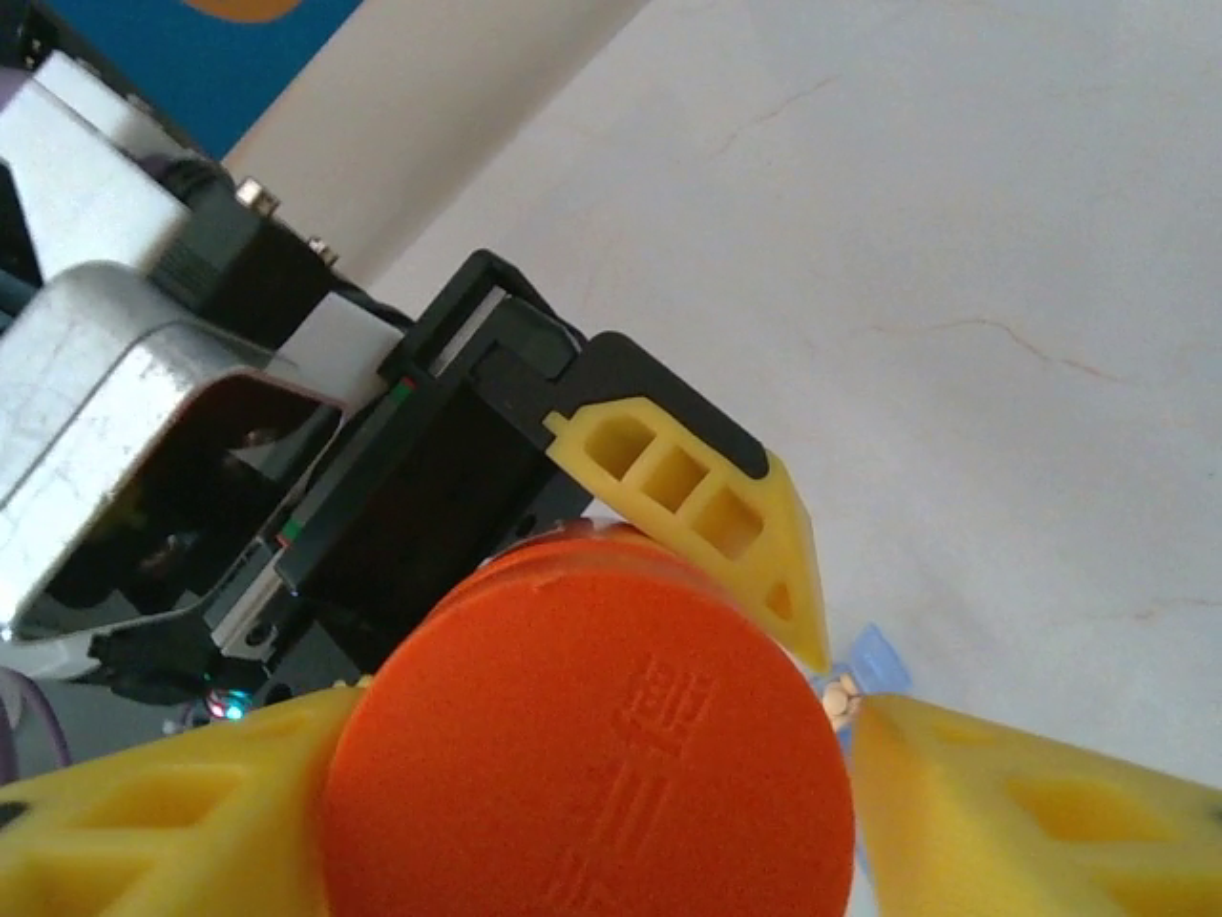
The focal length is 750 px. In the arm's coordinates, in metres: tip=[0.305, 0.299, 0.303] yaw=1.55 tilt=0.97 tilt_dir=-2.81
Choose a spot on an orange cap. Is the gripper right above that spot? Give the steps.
Orange cap: at (585, 753)
Spot straight below the gripper: (618, 726)
Error right in the picture ≈ 0.011 m, ignoring height (the point only appears left of the landing spot because of the viewpoint)
Error up in the picture ≈ -0.004 m
Picture right, in the arm's axes = (cos(yaw), sin(yaw)) = (cos(1.55), sin(1.55)) = (0.021, 1.000)
Picture up, in the arm's axes = (-sin(yaw), cos(yaw)) = (-1.000, 0.021)
Move = error right * picture right + error up * picture up = 0.011 * (0.021, 1.000) + (-0.004) * (-1.000, 0.021) = (0.004, 0.011) m
New position = tip + move = (0.305, 0.299) + (0.004, 0.011) = (0.309, 0.310) m
Distance to move = sqrt(0.004^2 + 0.011^2) = 0.012 m
Lined up (within 0.02 m)? 0.012 < 0.02, so yes
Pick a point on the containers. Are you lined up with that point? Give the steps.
Containers: at (875, 661)
Spot straight below the gripper: (618, 726)
Error right in the picture ≈ -0.005 m, ignoring height (the point only appears right of the landing spot because of the viewpoint)
Error up in the picture ≈ 0.044 m
Picture right, in the arm's axes = (cos(yaw), sin(yaw)) = (cos(1.55), sin(1.55)) = (0.021, 1.000)
Picture up, in the arm's axes = (-sin(yaw), cos(yaw)) = (-1.000, 0.021)
Move = error right * picture right + error up * picture up = -0.005 * (0.021, 1.000) + 0.044 * (-1.000, 0.021) = (-0.044, -0.004) m
New position = tip + move = (0.305, 0.299) + (-0.044, -0.004) = (0.261, 0.295) m
Distance to move = sqrt((-0.044)^2 + (-0.004)^2) = 0.044 m
Lined up (within 0.02 m)? 0.044 >= 0.02, so no
